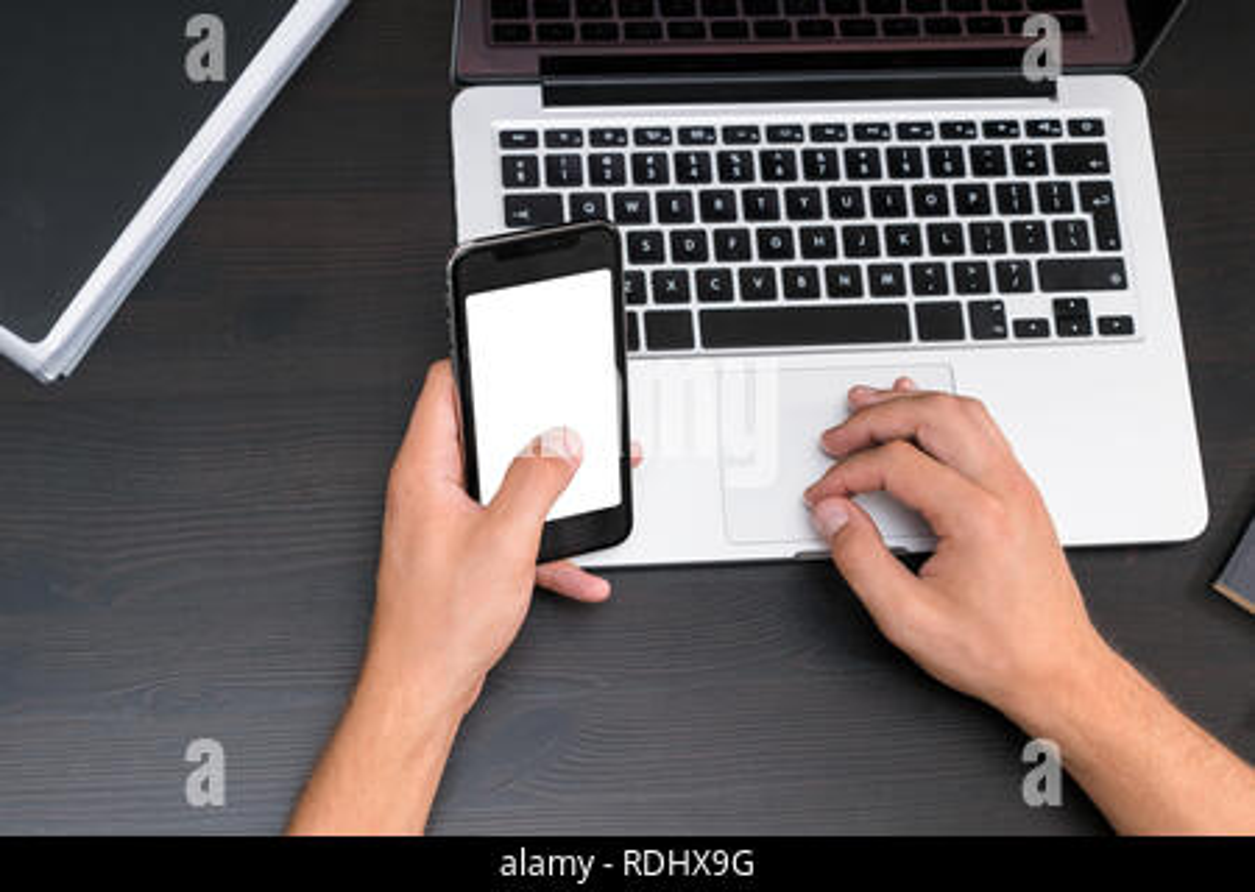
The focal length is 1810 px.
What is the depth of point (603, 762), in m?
0.773
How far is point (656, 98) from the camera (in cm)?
82.6
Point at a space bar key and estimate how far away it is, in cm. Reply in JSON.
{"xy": [804, 327], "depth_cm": 80.4}
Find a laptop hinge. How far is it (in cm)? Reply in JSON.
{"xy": [787, 87], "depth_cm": 83.6}
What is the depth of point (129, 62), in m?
0.801
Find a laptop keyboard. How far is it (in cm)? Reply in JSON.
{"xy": [843, 229], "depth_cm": 81.5}
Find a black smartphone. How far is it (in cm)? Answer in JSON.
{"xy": [548, 369], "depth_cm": 72.8}
